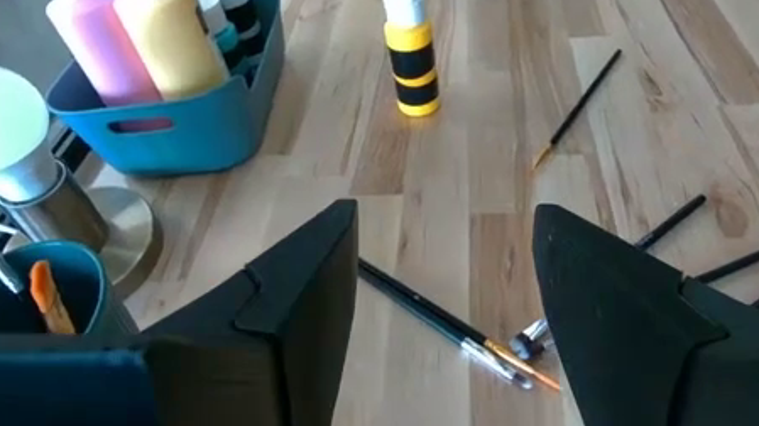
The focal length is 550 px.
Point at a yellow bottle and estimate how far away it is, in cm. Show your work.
Position in the image: (154, 4)
Edges: (131, 35), (196, 2)
Size in the image = sqrt((196 - 131)**2 + (35 - 2)**2) = 73 px
True size ~ 4.6 cm
Depth = focal length * true size / size in the image = 550 * 4.6 / 73 = 34.7 cm
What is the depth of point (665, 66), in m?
0.43
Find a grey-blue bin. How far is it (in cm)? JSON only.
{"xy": [212, 139], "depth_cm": 38.9}
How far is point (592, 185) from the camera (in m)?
0.35
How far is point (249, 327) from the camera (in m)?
0.06
